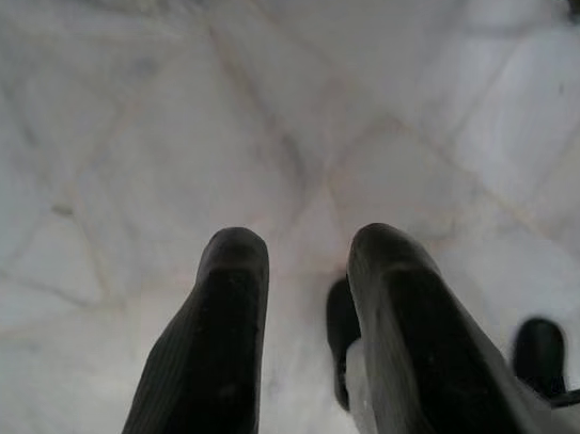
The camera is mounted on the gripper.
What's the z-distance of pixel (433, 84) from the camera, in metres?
About 0.67 metres.
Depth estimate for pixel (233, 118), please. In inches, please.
About 27 inches.
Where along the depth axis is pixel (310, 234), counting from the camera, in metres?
About 0.66 metres.
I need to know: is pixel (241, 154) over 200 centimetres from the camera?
Nope.
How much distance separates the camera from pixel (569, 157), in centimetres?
About 67 centimetres.
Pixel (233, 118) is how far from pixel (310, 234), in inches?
About 8 inches.
